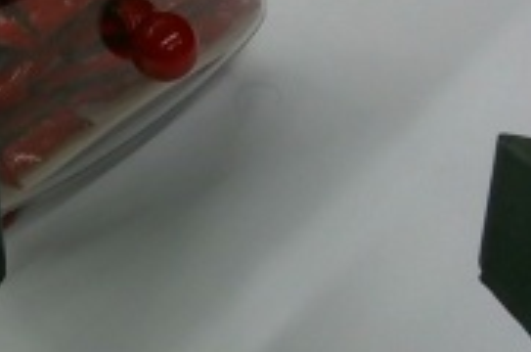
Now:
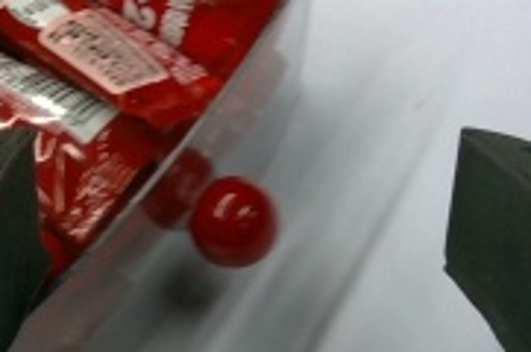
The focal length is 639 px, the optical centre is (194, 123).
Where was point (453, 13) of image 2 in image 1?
out of view
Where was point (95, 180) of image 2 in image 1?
moved
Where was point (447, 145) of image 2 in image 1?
out of view
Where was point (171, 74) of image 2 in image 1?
moved
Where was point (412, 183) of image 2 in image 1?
out of view
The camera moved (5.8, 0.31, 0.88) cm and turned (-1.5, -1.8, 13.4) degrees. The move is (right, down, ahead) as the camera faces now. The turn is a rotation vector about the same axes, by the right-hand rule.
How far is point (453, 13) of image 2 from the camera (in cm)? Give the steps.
Same point in image 1: out of view, so can't triangulate
Depth: about 18.5 cm
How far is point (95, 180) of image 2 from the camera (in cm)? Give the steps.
Same point in image 1: it moved, so can't triangulate
Depth: about 10.9 cm
